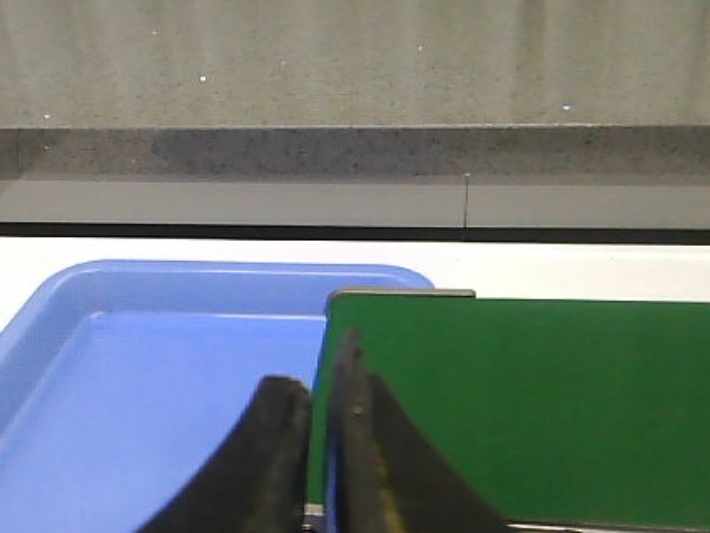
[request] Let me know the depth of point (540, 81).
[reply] Around 65.1 cm.
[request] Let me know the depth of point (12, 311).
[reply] Around 57.0 cm.
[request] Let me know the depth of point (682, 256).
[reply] Around 59.9 cm.
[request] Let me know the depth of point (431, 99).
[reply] Around 62.8 cm.
